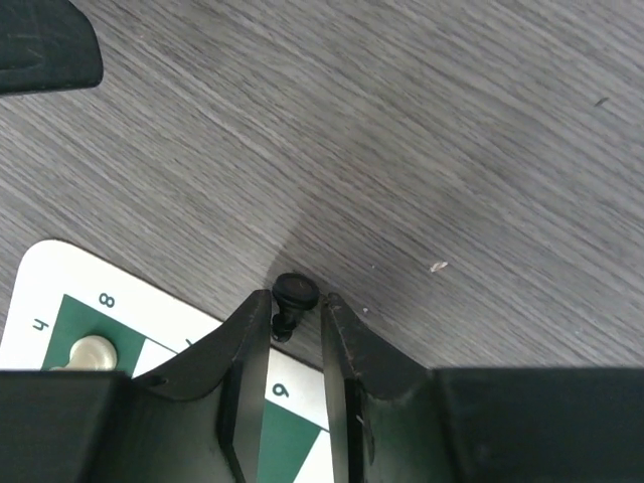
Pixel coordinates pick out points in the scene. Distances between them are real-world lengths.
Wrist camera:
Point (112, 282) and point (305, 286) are seven centimetres apart.
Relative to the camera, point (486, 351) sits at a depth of fifteen centimetres.
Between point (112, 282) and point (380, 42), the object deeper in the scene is point (112, 282).
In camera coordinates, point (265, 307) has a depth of thirteen centimetres.
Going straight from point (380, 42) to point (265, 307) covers nine centimetres.
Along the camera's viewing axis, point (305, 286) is fifteen centimetres out.
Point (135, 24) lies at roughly fourteen centimetres from the camera.
